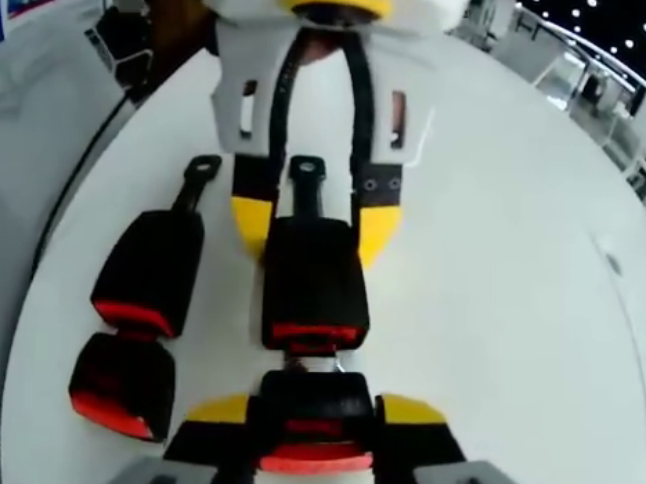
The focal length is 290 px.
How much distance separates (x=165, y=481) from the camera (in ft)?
0.143

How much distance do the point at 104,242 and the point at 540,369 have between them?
0.322 m

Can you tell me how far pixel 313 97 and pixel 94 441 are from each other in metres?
0.386

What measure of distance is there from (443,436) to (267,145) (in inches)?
5.13

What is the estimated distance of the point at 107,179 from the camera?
0.680 ft

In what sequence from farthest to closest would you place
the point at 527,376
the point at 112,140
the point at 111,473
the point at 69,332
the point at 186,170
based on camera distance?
the point at 112,140 > the point at 186,170 > the point at 527,376 > the point at 69,332 > the point at 111,473

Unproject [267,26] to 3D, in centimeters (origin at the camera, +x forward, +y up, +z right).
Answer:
(9.0, 8.5, -2.0)

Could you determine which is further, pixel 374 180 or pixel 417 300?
pixel 417 300

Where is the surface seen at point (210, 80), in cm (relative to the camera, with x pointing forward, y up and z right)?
(35.0, 23.4, -15.4)

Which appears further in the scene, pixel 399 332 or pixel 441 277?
pixel 441 277

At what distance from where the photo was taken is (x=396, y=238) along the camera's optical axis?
0.657 feet

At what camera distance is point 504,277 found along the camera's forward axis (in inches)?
7.63

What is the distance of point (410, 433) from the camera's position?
7.1 cm

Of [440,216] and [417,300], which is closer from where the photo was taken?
[417,300]

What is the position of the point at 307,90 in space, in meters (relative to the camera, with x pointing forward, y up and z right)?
(0.343, 0.197, -0.017)

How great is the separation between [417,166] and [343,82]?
205mm

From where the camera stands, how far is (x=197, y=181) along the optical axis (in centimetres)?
20.4

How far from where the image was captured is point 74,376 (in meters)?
0.086

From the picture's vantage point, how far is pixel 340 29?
0.309 ft

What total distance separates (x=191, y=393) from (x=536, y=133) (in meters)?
0.649

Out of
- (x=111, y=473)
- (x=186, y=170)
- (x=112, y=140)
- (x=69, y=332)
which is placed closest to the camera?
(x=111, y=473)

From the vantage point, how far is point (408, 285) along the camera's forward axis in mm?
177
